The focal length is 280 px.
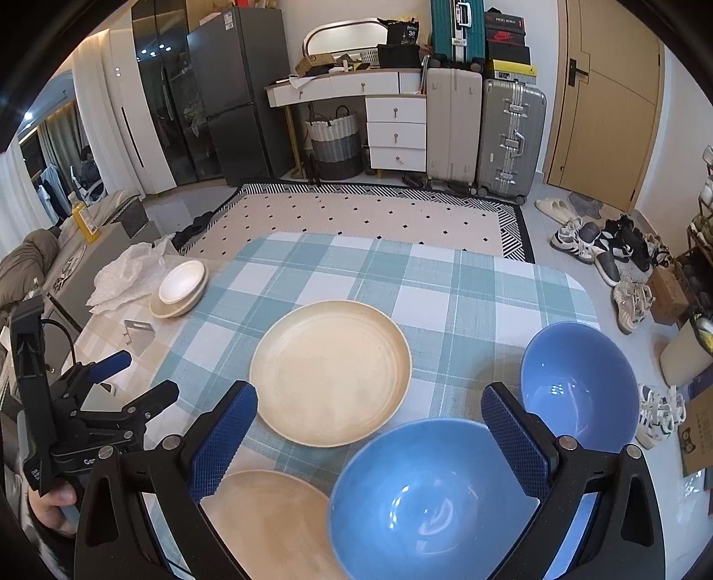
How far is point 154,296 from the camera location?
22.89 inches

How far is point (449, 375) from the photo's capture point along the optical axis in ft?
1.173

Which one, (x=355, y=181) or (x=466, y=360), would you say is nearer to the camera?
(x=466, y=360)

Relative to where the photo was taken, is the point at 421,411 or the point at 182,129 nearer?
the point at 421,411

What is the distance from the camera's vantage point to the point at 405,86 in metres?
1.294

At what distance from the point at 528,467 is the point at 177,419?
454 millimetres

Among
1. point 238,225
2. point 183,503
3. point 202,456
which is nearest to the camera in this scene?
point 183,503

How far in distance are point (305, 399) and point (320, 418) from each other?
36 mm

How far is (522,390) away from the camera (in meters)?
0.235

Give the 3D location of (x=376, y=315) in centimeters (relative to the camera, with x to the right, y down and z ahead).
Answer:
(1.0, 0.9, 39.7)

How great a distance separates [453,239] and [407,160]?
78.2cm

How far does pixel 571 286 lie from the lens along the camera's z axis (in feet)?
1.460

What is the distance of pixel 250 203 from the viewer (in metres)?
1.857

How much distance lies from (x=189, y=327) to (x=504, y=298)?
58.5cm

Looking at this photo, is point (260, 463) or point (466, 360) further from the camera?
point (466, 360)

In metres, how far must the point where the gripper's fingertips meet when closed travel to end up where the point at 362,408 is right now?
0.222

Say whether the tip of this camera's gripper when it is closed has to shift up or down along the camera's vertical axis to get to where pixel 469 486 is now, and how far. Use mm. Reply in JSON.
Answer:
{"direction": "down", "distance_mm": 151}

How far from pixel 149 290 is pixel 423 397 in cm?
85.7

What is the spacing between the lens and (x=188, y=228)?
166.7cm

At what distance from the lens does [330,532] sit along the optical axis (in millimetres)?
164

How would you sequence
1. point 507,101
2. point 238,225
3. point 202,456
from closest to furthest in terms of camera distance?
point 202,456 → point 507,101 → point 238,225

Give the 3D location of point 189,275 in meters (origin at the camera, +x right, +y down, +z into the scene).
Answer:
(-0.486, -0.092, 0.617)

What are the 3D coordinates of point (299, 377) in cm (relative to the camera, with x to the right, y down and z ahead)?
(-9.7, 9.5, 36.4)

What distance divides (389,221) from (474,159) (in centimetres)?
76.6

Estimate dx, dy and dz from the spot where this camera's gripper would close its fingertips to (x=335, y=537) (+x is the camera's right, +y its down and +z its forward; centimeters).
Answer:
(-2.9, 15.1, 3.6)

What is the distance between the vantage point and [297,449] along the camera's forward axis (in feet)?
0.993

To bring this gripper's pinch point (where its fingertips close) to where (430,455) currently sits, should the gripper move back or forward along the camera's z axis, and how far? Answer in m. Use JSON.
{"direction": "forward", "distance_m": 0.111}
